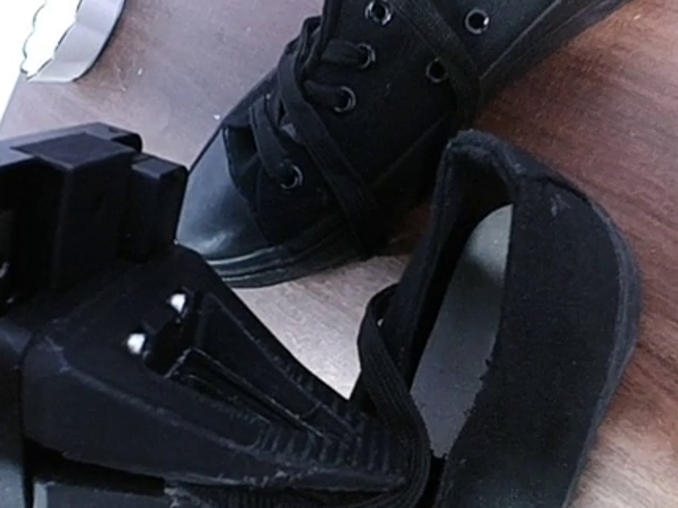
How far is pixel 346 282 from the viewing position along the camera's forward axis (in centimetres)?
21.6

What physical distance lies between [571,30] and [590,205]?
0.082 m

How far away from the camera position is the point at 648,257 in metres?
0.148

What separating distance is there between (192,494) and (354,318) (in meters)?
0.124

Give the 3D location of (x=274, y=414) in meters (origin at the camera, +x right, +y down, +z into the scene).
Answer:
(-0.015, 0.038, 0.122)

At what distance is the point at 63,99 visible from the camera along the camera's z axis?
1.506ft

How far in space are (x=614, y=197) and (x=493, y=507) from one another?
10.4 centimetres

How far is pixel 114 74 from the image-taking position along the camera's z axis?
1.292ft

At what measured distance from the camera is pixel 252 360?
0.405ft

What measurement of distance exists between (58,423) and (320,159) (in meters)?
0.120

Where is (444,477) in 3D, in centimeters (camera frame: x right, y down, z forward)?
(2.5, 5.3, 11.8)

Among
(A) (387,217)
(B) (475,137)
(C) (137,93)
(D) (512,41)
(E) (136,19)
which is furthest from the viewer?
(E) (136,19)

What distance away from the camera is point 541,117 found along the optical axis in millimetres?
177

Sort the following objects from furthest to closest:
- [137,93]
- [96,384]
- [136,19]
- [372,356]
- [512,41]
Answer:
1. [136,19]
2. [137,93]
3. [512,41]
4. [372,356]
5. [96,384]

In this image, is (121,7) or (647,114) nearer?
(647,114)

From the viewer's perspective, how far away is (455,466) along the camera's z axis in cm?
11.7

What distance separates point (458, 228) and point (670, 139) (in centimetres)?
8.9

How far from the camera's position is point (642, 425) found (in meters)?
0.139

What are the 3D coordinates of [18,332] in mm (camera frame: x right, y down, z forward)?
(-55, 13, 80)

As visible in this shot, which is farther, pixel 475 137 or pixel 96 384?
pixel 475 137

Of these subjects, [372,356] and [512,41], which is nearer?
[372,356]

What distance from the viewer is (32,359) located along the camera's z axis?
0.079m

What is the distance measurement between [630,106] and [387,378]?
0.399 ft
